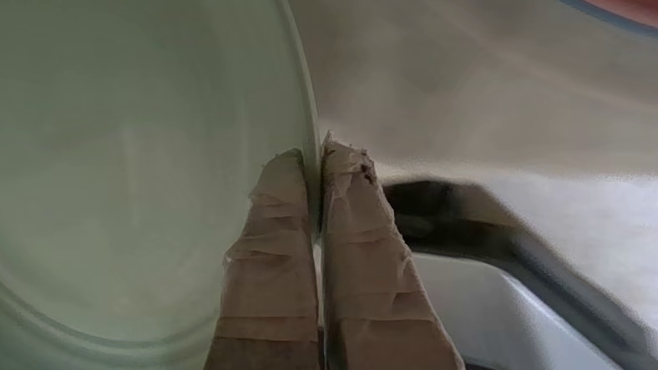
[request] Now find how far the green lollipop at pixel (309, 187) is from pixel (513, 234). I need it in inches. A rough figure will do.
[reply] not in this picture
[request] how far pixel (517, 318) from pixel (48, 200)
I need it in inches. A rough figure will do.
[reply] 14 inches
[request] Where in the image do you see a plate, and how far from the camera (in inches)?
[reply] (43, 156), 8 inches
